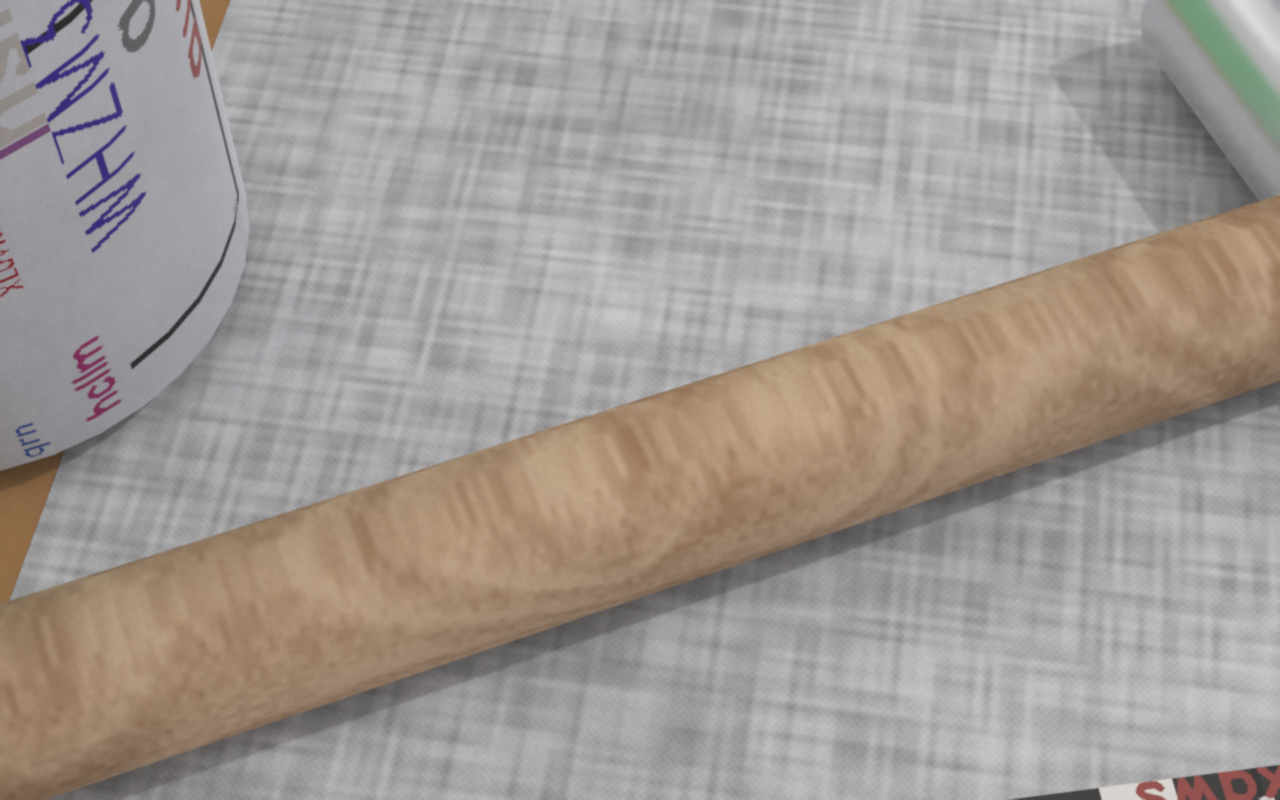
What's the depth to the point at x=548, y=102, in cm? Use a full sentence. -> In this image, the depth of the point at x=548, y=102 is roughly 34.7 centimeters.
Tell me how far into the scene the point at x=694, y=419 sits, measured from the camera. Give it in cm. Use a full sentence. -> Seen from the camera, the point at x=694, y=419 lies at a depth of 28.0 centimeters.
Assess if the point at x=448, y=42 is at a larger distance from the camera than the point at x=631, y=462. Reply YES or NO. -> YES.
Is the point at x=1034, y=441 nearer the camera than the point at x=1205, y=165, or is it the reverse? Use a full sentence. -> The point at x=1034, y=441 and the point at x=1205, y=165 differ in depth, and the closer of them is the point at x=1034, y=441.
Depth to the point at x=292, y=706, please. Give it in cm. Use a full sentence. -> The point at x=292, y=706 appears at a camera distance of 27.2 centimeters.
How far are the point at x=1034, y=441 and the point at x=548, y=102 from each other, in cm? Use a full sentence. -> The real-world distance between the point at x=1034, y=441 and the point at x=548, y=102 is approximately 10.3 centimeters.
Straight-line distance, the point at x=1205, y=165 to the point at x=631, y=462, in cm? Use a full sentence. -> The point at x=631, y=462 lies at a distance from the point at x=1205, y=165 of about 11.7 centimeters.
